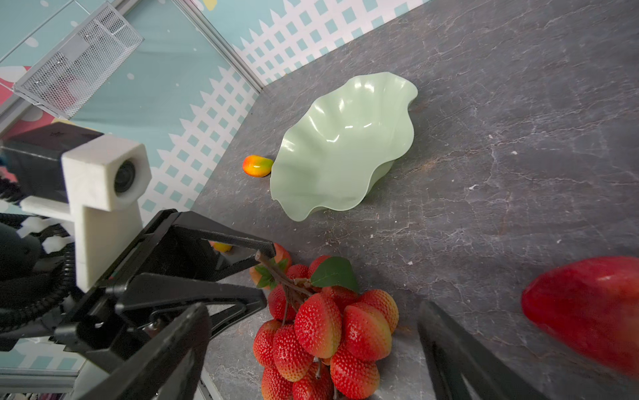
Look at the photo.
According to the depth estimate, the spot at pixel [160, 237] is 17 cm from the camera.
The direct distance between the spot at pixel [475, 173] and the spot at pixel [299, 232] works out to 24 cm.
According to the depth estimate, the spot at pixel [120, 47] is 56 cm from the camera.
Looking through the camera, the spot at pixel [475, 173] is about 23 cm away.
